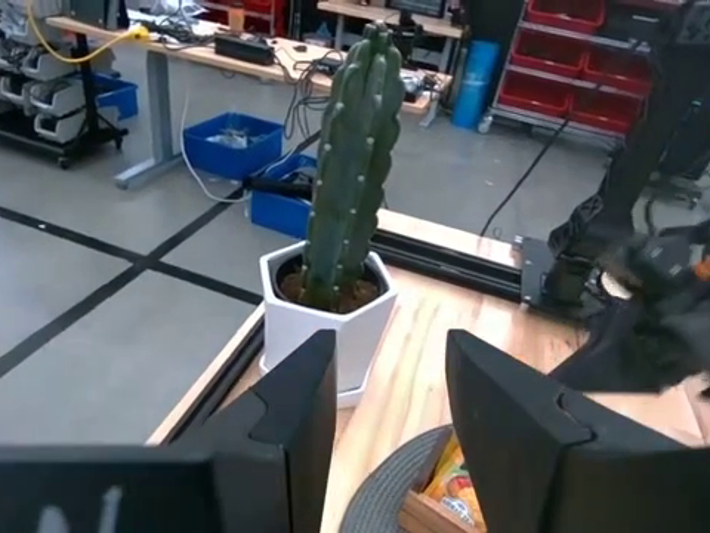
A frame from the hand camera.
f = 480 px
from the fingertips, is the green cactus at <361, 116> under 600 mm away yes
